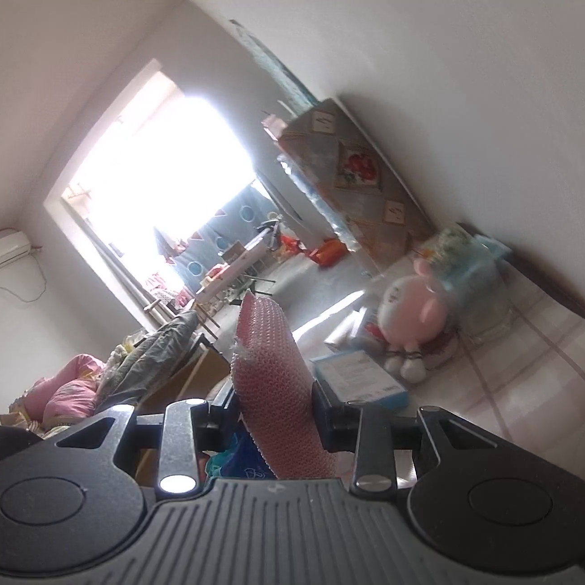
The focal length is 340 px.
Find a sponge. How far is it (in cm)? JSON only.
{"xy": [272, 380], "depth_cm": 11.3}
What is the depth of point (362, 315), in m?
0.423
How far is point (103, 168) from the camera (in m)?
3.647
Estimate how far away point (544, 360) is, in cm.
20.2
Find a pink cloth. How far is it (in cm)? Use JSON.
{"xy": [82, 368], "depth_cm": 138.7}
